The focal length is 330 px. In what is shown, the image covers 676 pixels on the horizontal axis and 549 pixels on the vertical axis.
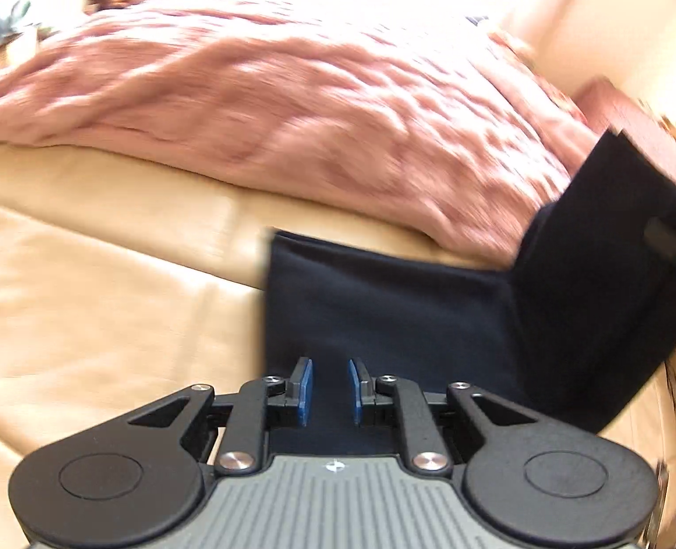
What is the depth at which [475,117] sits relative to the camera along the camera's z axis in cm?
45.9

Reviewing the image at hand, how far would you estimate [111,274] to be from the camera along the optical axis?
198mm

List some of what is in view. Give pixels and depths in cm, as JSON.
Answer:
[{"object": "dark navy pants", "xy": [390, 314], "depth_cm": 24.5}, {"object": "pink fluffy blanket", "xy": [289, 102], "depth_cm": 30.3}, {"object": "cream leather cushion", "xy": [112, 301], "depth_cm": 18.8}]

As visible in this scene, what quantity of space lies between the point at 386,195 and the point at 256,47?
0.228m

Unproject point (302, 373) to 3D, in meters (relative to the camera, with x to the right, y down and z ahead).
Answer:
(-0.013, 0.036, 0.117)

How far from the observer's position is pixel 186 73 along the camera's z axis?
26.3 centimetres

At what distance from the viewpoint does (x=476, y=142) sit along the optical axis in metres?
0.392

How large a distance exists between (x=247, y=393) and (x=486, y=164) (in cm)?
42.1

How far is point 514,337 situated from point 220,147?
0.331 metres

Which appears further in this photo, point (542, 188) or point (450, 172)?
point (542, 188)

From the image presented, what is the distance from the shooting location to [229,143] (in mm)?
279

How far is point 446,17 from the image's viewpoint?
1.499 meters

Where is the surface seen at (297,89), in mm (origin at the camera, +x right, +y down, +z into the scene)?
(-42, -196, 308)

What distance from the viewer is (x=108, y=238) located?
0.696ft

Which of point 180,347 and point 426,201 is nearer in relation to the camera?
point 180,347

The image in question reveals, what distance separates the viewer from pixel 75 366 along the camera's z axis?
15.4 centimetres

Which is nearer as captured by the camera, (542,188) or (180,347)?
(180,347)

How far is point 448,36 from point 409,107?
5.084 feet
